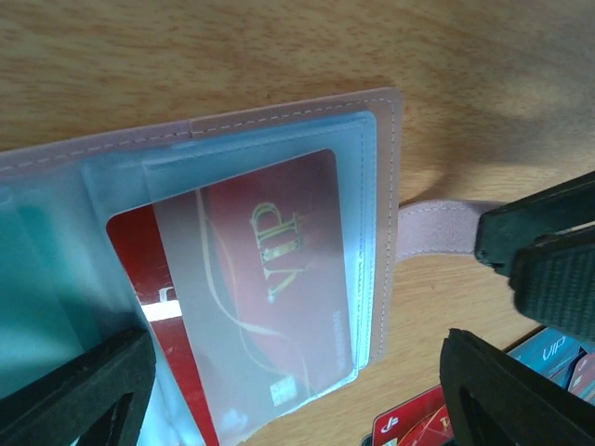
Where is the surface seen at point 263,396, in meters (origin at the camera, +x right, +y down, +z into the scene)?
(-0.010, 0.056, 0.116)

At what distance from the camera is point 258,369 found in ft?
0.363

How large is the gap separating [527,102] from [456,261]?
0.065 m

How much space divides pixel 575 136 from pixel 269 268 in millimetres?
144

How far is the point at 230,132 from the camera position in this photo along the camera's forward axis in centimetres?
8.5

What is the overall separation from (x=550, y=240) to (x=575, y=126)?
0.331ft

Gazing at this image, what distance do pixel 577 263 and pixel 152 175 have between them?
91 millimetres

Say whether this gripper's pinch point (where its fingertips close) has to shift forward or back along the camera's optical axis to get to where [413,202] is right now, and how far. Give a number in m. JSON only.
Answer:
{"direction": "forward", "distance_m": 0.029}

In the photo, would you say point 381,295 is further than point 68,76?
Yes

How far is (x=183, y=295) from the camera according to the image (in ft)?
0.293

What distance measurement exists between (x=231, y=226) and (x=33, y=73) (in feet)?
0.160

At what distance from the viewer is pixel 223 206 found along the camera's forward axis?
8.6 cm

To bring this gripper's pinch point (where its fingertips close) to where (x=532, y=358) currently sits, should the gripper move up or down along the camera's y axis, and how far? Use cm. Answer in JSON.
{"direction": "down", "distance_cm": 5.2}

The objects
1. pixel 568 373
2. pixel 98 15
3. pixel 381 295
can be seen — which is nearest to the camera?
pixel 98 15

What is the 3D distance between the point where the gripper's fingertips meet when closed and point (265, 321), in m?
0.014

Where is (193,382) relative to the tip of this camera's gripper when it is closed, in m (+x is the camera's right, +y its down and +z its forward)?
(-0.029, 0.011, 0.005)

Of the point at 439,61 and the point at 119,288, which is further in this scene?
the point at 439,61

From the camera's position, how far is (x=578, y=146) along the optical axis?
6.14 inches

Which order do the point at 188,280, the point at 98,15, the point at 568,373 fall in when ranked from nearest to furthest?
the point at 98,15 < the point at 188,280 < the point at 568,373

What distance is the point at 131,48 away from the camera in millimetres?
71

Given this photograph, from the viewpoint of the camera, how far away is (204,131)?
0.083 meters

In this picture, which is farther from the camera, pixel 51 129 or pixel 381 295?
pixel 381 295

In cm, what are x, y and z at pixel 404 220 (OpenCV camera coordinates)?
(3.8, 0.0, 12.5)

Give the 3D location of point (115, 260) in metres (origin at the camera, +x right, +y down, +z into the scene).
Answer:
(-0.040, 0.009, 0.081)

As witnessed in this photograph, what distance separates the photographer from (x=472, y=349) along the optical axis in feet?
0.257

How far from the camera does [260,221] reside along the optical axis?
93 millimetres

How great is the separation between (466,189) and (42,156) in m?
0.130
